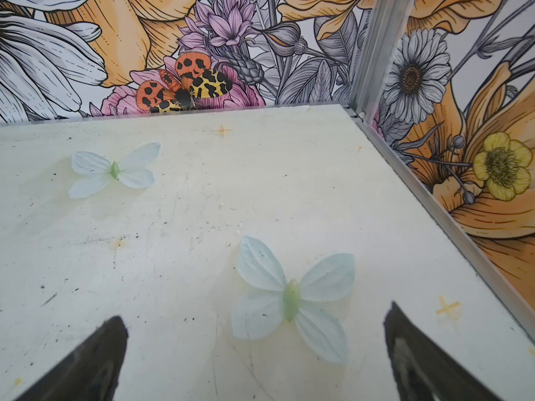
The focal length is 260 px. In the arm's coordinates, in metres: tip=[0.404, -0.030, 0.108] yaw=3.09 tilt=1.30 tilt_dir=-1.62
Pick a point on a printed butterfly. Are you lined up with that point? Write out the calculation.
Printed butterfly: pixel (290, 294)
Where the gripper would land if lowered straight down: (251, 397)
Error right in the picture ≈ 0.031 m
Error up in the picture ≈ 0.062 m
Picture right, in the arm's axes = (cos(yaw), sin(yaw)) = (cos(3.09), sin(3.09)) = (-0.999, 0.052)
Picture up, in the arm's axes = (-sin(yaw), cos(yaw)) = (-0.052, -0.999)
Move = error right * picture right + error up * picture up = 0.031 * (-0.999, 0.052) + 0.062 * (-0.052, -0.999) = (-0.034, -0.060) m
New position = tip + move = (0.404, -0.030) + (-0.034, -0.060) = (0.370, -0.090) m
Distance to move = sqrt((-0.034)^2 + (-0.060)^2) = 0.069 m
Lined up (within 0.02 m)? 0.069 >= 0.02, so no
